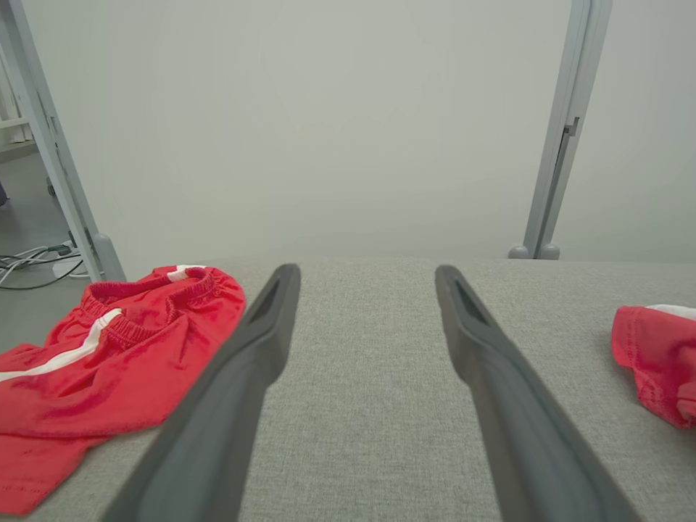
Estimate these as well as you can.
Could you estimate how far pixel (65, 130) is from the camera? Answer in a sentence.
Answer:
I'd say 73.2 centimeters.
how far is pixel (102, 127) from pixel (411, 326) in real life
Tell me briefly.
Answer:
Looks like 74.1 centimeters.
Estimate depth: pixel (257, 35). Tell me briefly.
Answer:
59.7 centimeters, roughly.
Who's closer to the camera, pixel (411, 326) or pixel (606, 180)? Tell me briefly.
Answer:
Going with pixel (411, 326).
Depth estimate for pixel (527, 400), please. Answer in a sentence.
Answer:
The depth is 6.0 centimeters.
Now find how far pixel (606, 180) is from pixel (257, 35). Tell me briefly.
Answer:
Approximately 68.7 centimeters.
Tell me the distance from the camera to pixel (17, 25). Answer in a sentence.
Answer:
It's 65.3 centimeters away.
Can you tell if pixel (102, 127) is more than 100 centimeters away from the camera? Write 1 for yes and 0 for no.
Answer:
0
